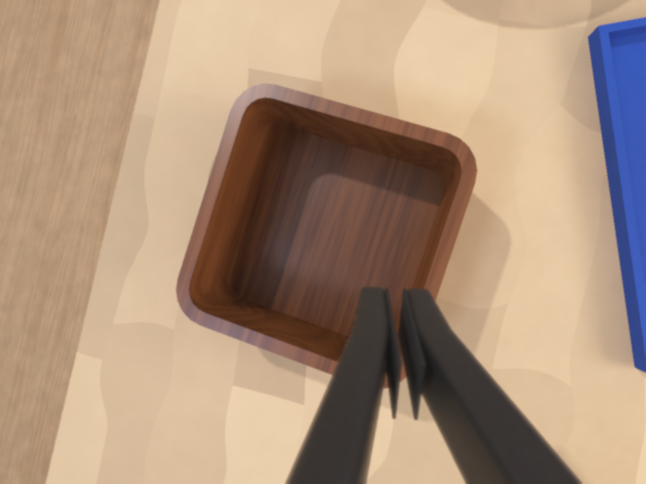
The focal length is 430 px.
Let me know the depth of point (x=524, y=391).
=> It's roughly 28.7 centimeters from the lens.
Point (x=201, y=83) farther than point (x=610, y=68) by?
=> 5.4 centimeters more distance.
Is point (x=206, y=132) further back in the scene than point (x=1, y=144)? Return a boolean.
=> False
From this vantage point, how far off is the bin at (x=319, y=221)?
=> I'd estimate 30.5 centimeters.
